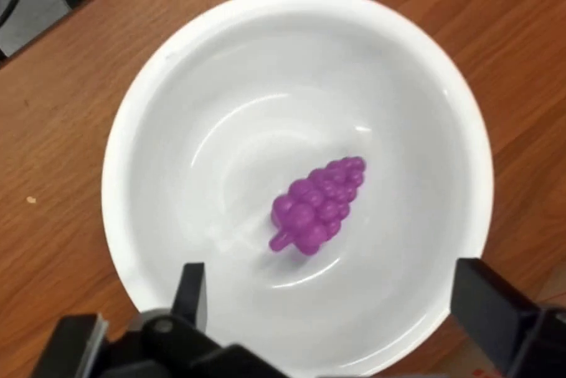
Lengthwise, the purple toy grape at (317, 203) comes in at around 8.1 cm.
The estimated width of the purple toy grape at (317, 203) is 4.1 cm.
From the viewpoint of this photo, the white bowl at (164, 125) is 25.0 cm away.
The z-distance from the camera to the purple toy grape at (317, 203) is 27.2 cm.
